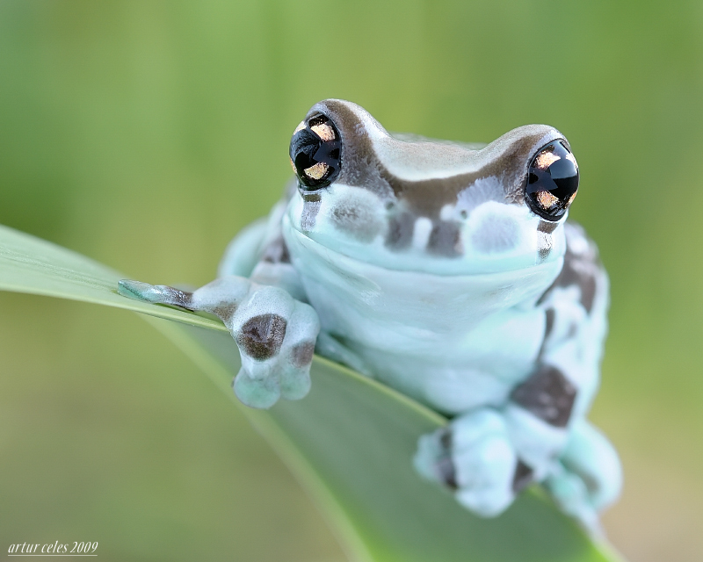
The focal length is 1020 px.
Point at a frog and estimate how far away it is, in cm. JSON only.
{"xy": [431, 299], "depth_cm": 7.3}
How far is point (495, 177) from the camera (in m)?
0.07
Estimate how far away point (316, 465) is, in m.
0.09
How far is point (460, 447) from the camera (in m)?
0.09
